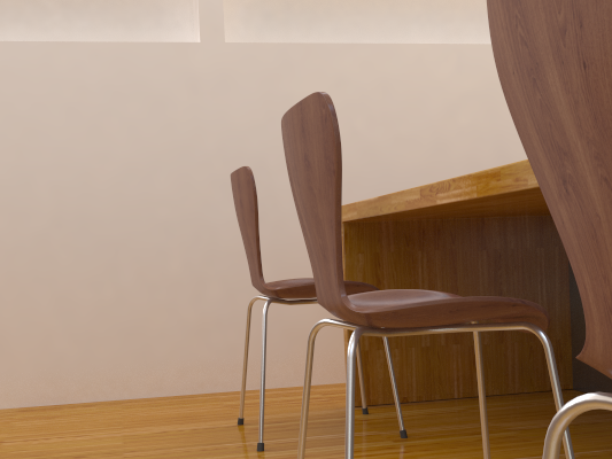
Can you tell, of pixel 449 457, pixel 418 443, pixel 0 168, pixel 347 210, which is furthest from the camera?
pixel 0 168

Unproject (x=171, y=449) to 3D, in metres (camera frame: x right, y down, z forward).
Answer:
(-0.33, 0.55, 2.52)

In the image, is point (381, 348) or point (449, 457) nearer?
point (449, 457)

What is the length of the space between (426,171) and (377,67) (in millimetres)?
412

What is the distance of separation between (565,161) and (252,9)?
3.28 meters

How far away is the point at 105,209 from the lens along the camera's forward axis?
11.5ft

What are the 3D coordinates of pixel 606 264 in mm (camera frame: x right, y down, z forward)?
(189, 22, 630)

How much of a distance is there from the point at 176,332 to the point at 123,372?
0.73 feet

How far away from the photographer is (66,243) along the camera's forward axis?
11.4 ft

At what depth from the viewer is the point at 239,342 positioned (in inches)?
140

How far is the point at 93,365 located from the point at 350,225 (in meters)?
1.06

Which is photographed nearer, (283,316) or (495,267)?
(495,267)

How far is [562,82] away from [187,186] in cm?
296

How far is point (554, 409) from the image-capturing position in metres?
2.81

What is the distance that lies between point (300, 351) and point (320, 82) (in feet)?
3.14

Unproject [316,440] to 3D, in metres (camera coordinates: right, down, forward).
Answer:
(0.03, 0.53, 2.54)

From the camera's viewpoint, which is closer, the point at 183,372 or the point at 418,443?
the point at 418,443

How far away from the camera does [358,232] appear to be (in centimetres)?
305

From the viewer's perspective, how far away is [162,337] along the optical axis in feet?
11.5

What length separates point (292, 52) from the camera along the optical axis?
3625 millimetres

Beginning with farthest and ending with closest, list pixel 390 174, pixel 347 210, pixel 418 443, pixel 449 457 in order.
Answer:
1. pixel 390 174
2. pixel 347 210
3. pixel 418 443
4. pixel 449 457

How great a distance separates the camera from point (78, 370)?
11.3ft

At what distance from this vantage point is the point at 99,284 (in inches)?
137
